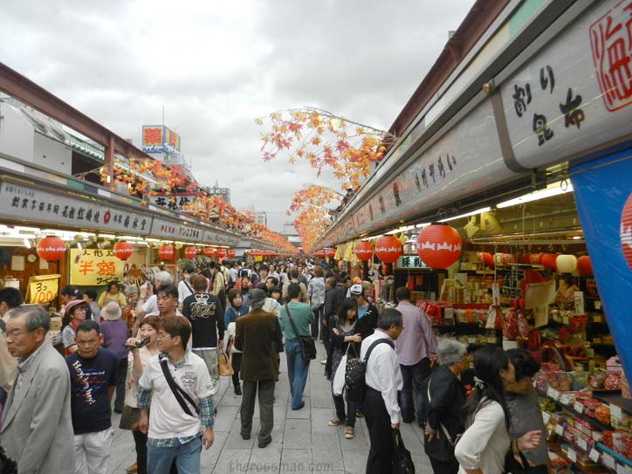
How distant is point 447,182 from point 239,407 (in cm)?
543

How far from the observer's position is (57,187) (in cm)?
759

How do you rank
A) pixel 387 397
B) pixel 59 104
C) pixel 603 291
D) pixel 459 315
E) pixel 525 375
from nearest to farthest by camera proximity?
1. pixel 603 291
2. pixel 525 375
3. pixel 387 397
4. pixel 459 315
5. pixel 59 104

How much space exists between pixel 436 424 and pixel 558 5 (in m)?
3.45

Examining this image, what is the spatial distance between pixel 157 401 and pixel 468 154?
12.2ft

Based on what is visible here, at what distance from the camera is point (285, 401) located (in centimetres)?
717

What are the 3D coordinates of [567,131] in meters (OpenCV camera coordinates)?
(1.43, -0.60, 2.15)

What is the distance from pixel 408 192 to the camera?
576 centimetres

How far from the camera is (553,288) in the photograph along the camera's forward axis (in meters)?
6.80

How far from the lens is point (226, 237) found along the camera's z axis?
2622 centimetres

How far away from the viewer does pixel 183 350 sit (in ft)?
12.2

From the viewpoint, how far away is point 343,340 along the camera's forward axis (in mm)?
5922

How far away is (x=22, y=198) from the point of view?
21.8 feet

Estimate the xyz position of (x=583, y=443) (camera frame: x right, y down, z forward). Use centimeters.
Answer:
(264, 203, 374)

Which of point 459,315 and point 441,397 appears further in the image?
point 459,315

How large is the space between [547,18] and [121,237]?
46.5 feet

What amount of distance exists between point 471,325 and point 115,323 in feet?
21.9

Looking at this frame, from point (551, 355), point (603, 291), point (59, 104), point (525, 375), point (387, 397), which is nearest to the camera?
point (603, 291)

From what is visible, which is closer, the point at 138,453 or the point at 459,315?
the point at 138,453

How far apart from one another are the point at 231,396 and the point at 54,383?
4743 millimetres

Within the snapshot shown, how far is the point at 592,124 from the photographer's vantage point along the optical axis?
195 centimetres

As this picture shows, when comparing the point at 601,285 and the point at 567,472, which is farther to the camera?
the point at 567,472

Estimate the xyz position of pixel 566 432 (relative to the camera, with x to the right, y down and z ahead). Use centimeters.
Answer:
(266, 208, 404)
